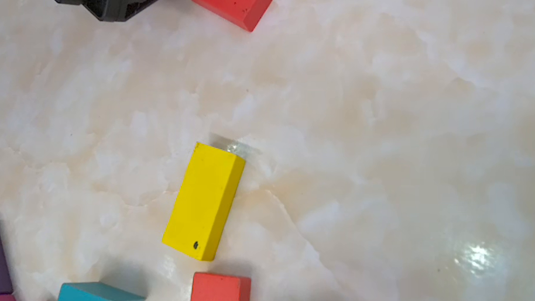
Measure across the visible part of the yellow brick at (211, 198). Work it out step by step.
Real span ≈ 3.3 cm
Edge pixels: (180, 188), (231, 205)
Apparent span = √((231 − 180)² + (205 − 188)²) = 54 px
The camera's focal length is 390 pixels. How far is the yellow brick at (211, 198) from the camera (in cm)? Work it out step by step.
Depth = focal length × real span ÷ apparent span = 390 × 3.3 ÷ 54 = 23.8 cm
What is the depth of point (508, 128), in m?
0.195
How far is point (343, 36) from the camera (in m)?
0.242
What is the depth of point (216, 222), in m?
0.229
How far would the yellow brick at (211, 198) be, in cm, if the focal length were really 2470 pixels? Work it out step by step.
Depth = focal length × real span ÷ apparent span = 2470 × 3.3 ÷ 54 = 150.9 cm
